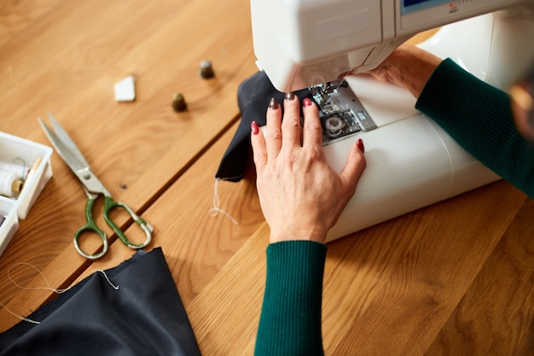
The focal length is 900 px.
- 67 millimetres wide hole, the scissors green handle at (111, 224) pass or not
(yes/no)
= no
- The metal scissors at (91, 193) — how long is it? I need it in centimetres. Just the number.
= 20.4
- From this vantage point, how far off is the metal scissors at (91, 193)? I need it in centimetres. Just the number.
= 114.6
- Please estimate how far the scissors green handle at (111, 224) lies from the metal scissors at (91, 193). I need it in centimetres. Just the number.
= 5.6
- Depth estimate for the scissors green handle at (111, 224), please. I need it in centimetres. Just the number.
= 111.7
